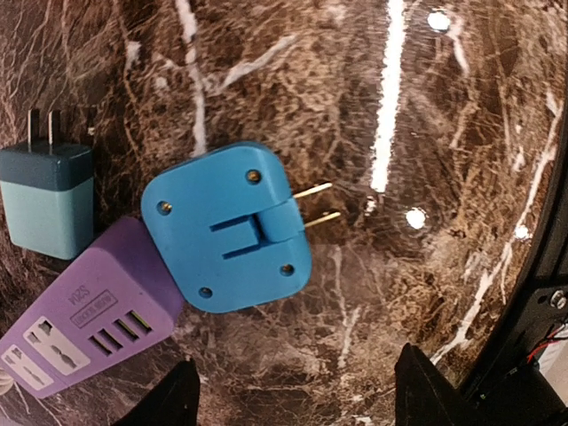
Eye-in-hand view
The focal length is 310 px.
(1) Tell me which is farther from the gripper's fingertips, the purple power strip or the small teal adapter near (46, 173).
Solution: The small teal adapter.
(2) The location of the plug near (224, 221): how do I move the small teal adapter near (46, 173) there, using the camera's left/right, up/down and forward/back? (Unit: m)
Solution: 0.066 m to the right, 0.018 m down, 0.022 m forward.
